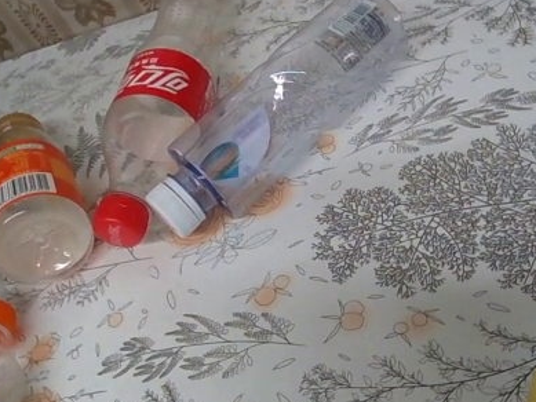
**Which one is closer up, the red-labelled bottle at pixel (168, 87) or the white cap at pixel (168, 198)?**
white cap

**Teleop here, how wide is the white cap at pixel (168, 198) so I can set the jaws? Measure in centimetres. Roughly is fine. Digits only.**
2

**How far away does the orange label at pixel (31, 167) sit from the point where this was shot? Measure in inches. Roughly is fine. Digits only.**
13

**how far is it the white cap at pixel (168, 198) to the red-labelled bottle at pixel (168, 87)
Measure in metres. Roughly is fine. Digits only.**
0.08

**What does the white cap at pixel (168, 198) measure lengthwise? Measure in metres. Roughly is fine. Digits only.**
0.03

